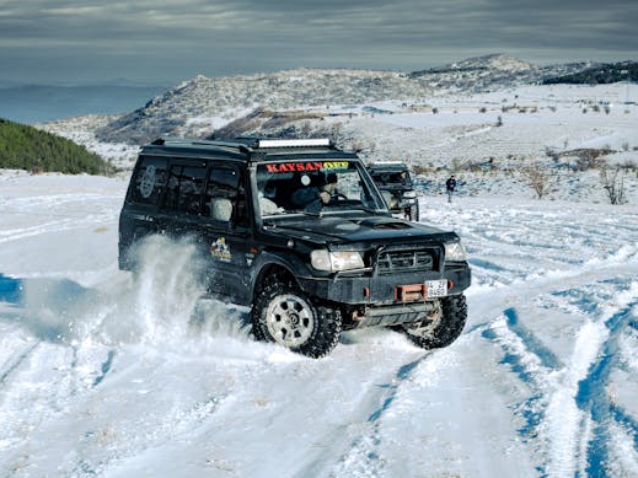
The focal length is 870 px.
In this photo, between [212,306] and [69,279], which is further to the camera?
[69,279]

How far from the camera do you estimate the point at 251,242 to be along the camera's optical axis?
8.46 m

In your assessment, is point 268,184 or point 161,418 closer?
point 161,418

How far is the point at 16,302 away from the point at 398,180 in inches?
448

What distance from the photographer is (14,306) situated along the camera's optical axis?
412 inches

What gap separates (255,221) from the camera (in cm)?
850

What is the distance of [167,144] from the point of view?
10.4m

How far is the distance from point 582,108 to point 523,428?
69725 millimetres

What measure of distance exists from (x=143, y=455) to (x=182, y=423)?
27.2 inches

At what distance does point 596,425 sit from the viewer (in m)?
6.07

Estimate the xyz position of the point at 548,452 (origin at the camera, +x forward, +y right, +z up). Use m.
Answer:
(5.55, 1.45, -1.35)

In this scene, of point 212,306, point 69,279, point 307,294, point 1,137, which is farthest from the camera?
point 1,137

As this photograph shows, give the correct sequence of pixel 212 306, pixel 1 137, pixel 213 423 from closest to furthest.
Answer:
pixel 213 423 < pixel 212 306 < pixel 1 137

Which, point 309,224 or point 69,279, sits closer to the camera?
point 309,224

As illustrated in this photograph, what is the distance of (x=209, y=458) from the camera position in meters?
5.40

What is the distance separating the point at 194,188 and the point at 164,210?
58cm

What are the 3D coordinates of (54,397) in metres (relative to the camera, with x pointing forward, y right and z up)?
(6.64, -2.06, -1.23)

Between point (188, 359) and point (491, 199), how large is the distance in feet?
77.1

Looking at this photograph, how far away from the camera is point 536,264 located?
14152mm

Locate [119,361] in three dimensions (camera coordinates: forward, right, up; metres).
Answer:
(7.74, -1.80, -1.11)

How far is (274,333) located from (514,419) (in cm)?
258

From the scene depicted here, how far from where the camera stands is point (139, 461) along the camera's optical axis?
5.32 m

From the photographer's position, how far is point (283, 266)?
7959mm
